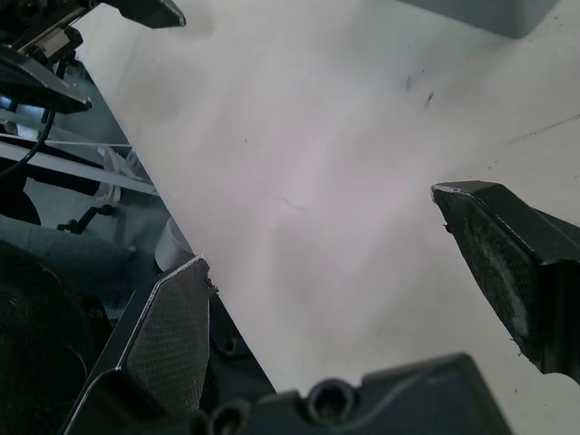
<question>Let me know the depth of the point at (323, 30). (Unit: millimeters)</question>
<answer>~183 mm</answer>
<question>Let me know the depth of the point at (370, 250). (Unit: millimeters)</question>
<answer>~135 mm</answer>
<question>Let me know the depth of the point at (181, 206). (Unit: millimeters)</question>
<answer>~189 mm</answer>
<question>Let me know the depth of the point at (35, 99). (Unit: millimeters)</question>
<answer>~159 mm</answer>
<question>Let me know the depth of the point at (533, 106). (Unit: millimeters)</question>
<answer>~125 mm</answer>
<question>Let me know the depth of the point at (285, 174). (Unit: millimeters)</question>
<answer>~165 mm</answer>
